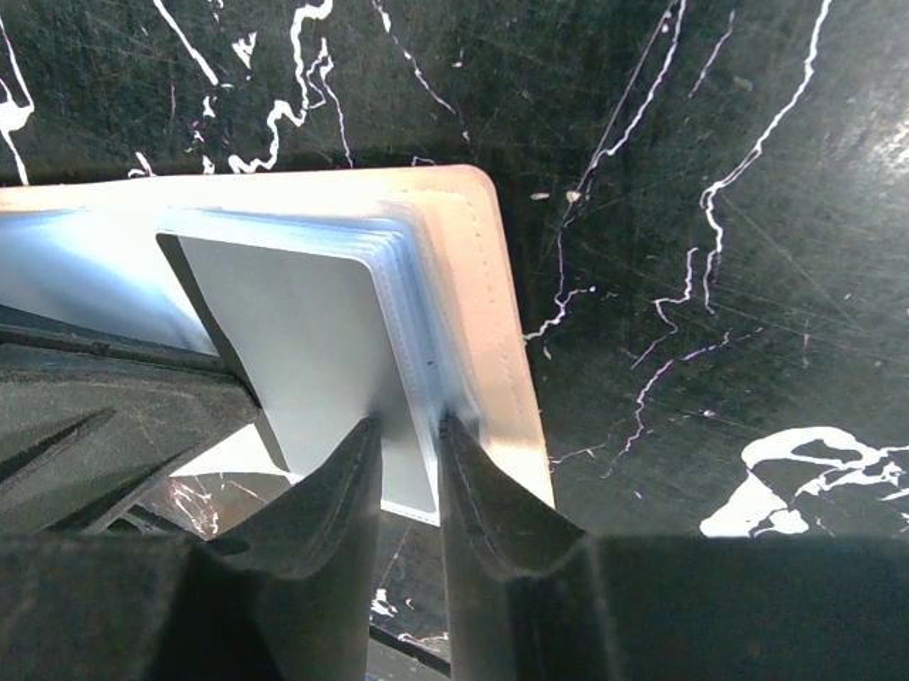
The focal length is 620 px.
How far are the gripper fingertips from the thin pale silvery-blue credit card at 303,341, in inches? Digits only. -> 1.3
